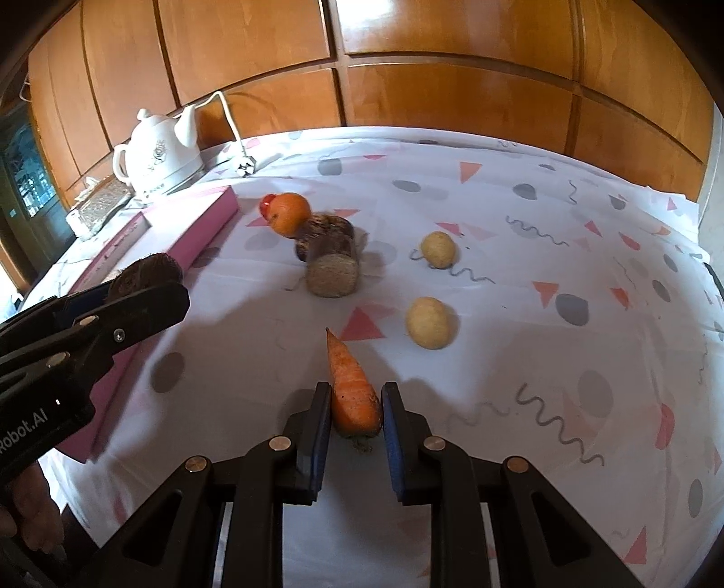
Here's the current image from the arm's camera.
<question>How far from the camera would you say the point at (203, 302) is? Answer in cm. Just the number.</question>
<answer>19.2</answer>
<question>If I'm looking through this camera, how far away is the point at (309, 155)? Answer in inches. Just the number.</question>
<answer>15.1</answer>
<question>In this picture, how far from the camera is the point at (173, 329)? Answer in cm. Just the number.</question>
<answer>17.6</answer>
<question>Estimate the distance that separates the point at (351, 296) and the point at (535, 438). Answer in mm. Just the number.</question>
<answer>141</answer>
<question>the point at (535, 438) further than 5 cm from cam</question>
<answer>Yes</answer>
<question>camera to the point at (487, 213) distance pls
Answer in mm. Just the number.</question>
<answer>240</answer>
